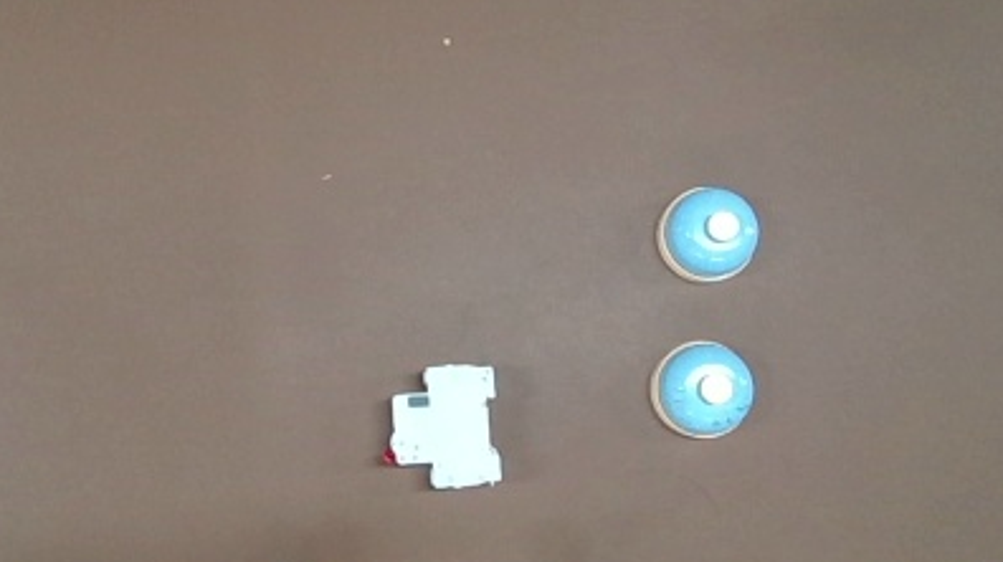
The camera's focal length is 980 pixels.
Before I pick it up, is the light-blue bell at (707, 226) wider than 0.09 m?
no
